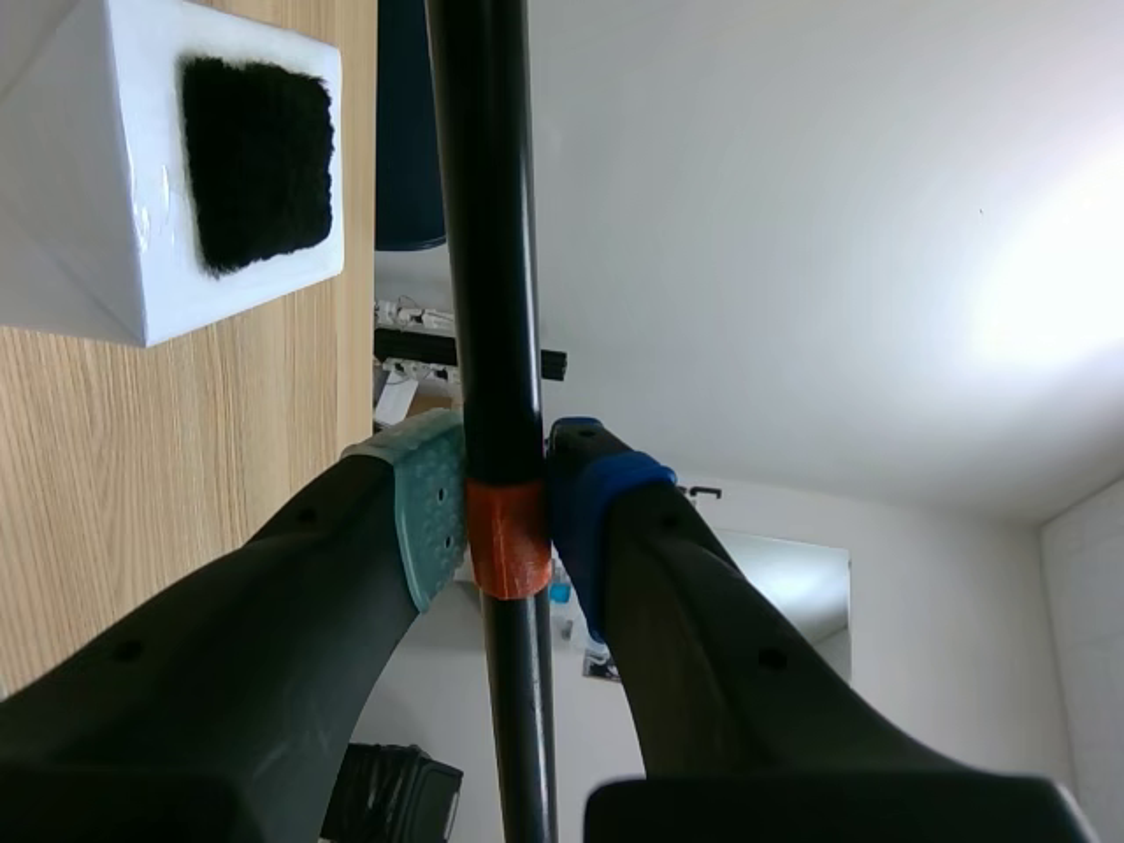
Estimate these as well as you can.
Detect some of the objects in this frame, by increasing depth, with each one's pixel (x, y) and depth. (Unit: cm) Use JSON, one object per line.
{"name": "white box", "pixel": [97, 236], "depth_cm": 21.8}
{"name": "black bag", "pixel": [380, 794], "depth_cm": 186.2}

